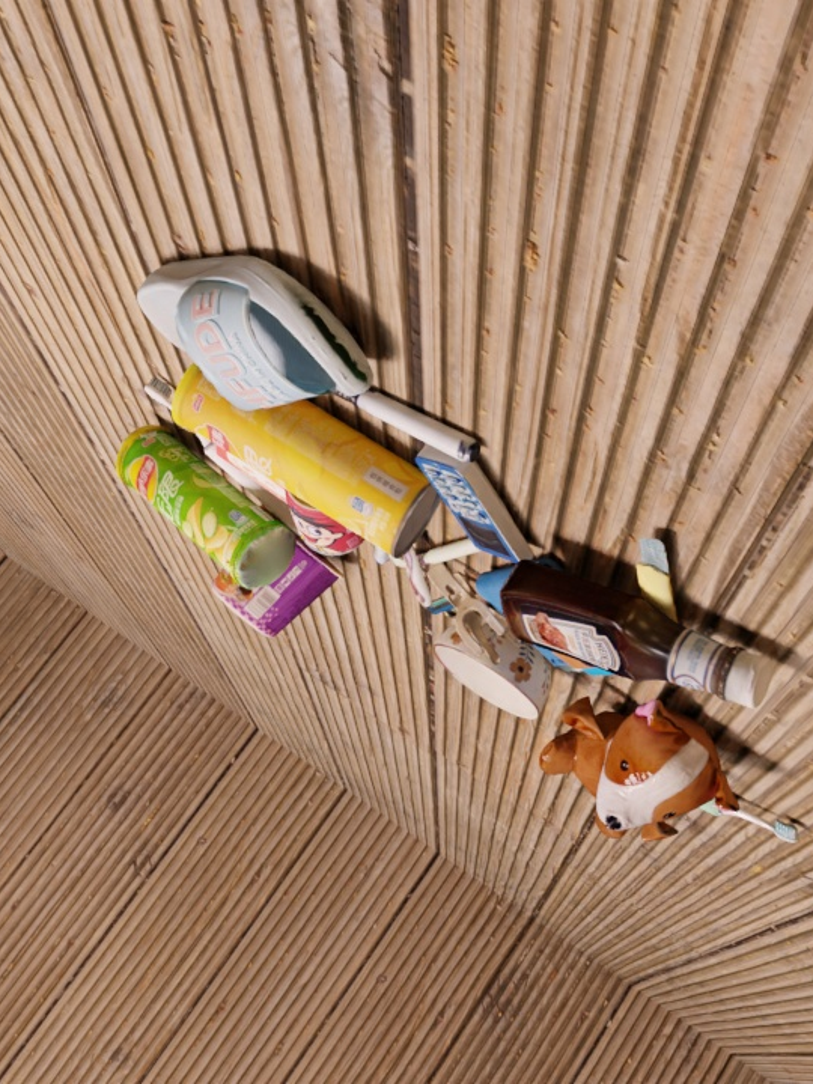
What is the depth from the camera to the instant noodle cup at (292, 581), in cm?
139.8
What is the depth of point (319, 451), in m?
1.034
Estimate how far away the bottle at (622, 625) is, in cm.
97.4
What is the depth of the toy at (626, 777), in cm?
119.9
